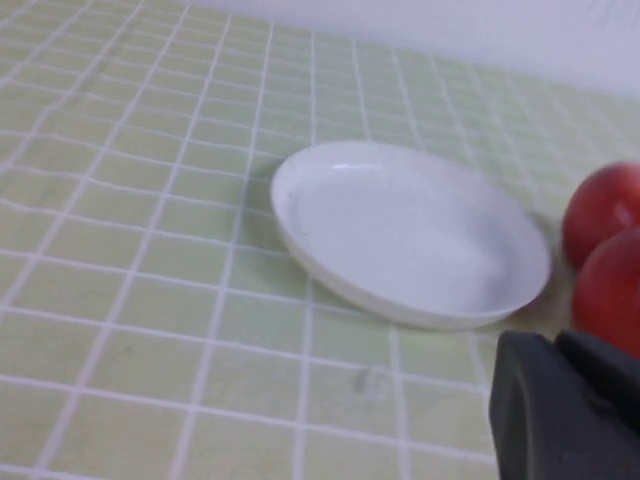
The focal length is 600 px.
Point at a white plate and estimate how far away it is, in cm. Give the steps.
Position in the image: (405, 232)
Edges: (272, 182), (541, 289)
Size in pixels = √((541 - 272)² + (289 - 182)²) = 289 px
Real size ≈ 18.0 cm
Distance = focal length · real size / size in pixels = 600 · 18.0 / 289 = 37.4 cm
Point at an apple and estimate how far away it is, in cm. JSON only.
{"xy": [603, 209], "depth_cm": 38.8}
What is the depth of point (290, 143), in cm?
47.9
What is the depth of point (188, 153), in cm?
43.2
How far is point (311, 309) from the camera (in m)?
0.332
